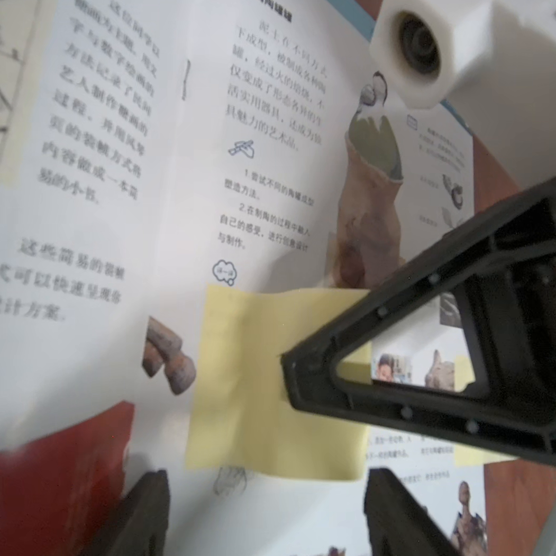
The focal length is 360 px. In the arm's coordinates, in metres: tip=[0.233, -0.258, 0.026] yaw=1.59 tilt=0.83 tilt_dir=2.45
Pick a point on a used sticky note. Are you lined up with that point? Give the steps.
Used sticky note: at (249, 393)
Going straight down, the gripper lands at: (247, 458)
Gap right in the picture ≈ 0.000 m
Gap up in the picture ≈ 0.018 m
Picture right, in the arm's axes = (cos(yaw), sin(yaw)) = (cos(1.59), sin(1.59)) = (-0.019, 1.000)
Picture up, in the arm's axes = (-sin(yaw), cos(yaw)) = (-1.000, -0.019)
Move = gap right · picture right + gap up · picture up = 0.000 · (-0.019, 1.000) + 0.018 · (-1.000, -0.019) = (-0.018, 0.000) m
Target = tip + move = (0.233, -0.258) + (-0.018, 0.000) = (0.215, -0.258) m
Length of the move = √((-0.018)² + 0.000²) = 0.018 m
Lined up (within 0.02 m)? 0.018 < 0.02, so yes
